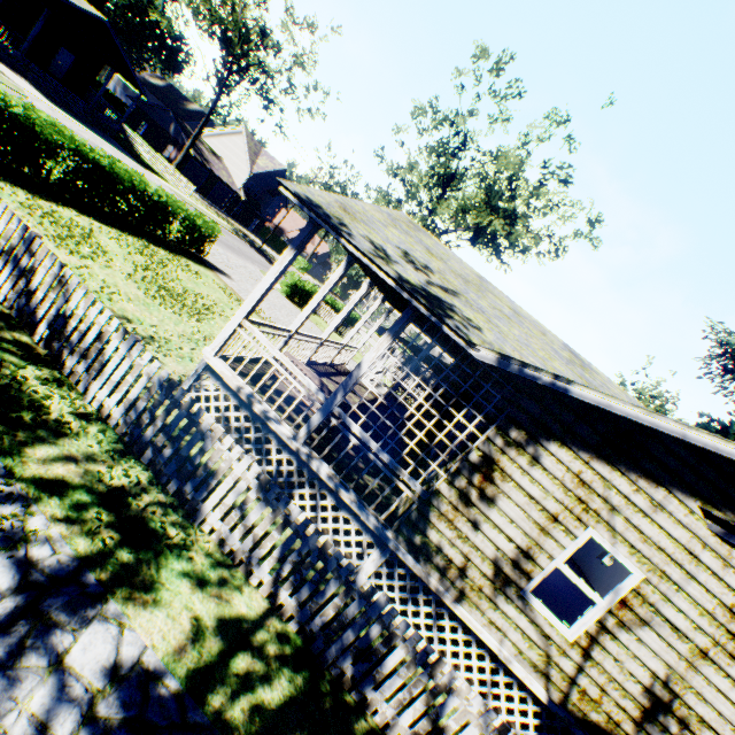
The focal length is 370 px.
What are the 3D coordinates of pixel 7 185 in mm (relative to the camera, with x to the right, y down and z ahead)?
(-9345, -4725, 9539)

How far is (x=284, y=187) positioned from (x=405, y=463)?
822 cm

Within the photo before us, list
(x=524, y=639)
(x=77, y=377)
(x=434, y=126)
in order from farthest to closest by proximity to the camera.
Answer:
(x=434, y=126) → (x=524, y=639) → (x=77, y=377)

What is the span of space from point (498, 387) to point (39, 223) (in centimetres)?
1215

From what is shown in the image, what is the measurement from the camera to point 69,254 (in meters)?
8.91

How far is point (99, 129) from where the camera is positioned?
30.9 meters

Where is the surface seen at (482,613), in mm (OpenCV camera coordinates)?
(1948, 4158, 6203)

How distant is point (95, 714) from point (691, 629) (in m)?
7.67

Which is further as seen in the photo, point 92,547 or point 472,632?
point 472,632

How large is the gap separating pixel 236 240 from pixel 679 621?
38707 millimetres

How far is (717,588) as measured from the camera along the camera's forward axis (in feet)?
18.1

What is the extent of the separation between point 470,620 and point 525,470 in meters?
2.68

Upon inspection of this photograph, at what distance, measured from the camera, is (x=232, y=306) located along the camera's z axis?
1581 centimetres

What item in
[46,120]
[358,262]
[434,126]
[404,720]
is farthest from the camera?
[434,126]

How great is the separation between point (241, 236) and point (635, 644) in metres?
45.9

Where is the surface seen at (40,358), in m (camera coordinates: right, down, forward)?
(-5.00, -0.13, 5.62)

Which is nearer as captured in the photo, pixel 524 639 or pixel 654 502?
pixel 654 502

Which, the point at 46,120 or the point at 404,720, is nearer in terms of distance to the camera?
the point at 404,720

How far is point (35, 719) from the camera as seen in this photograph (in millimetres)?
2719

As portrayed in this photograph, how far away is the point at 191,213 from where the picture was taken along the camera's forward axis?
16.3 m

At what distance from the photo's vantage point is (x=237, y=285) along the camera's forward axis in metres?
19.8

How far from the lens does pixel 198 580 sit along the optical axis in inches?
178

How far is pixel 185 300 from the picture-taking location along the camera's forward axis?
1218cm
